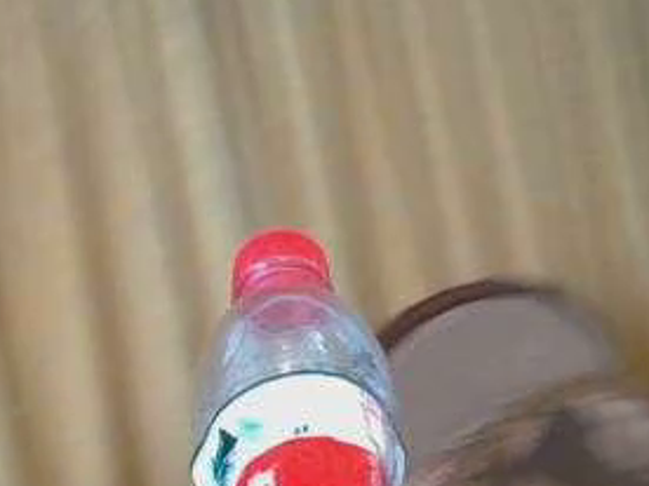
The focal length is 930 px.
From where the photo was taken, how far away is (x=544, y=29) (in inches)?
95.51

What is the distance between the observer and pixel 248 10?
2.171 metres

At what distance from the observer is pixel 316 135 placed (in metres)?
2.174

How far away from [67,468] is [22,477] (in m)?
0.097

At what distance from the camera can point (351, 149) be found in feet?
7.232

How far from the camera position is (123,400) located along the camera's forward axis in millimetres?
1939

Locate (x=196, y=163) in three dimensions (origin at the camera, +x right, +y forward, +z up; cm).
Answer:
(-28.2, 205.2, 17.0)

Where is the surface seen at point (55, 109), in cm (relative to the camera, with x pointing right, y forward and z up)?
(-57.3, 199.3, 28.1)

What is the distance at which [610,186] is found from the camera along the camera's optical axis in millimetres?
2417

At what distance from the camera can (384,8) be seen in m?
2.294

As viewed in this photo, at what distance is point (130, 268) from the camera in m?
1.990

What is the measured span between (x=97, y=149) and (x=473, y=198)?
35.29 inches

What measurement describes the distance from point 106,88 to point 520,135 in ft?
3.284

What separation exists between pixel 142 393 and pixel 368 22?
101.6cm

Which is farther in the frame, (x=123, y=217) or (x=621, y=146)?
(x=621, y=146)

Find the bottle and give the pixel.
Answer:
[297,426]

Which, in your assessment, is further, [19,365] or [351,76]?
[351,76]
